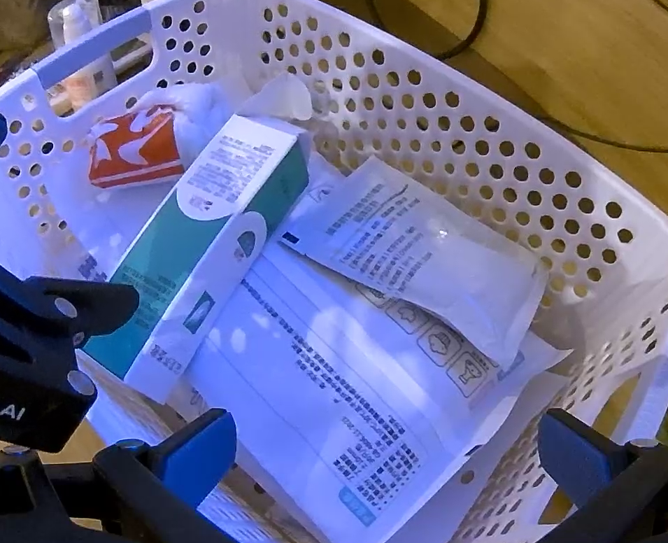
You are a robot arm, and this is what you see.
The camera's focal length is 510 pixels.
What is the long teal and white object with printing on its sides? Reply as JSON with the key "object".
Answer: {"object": "cardboard box"}
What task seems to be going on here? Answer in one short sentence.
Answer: A gripper seems to be reaching into a basket to pick up or sort packaged items.
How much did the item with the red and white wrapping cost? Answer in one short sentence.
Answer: I can't tell its price from the photo.
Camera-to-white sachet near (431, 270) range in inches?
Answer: 9.3
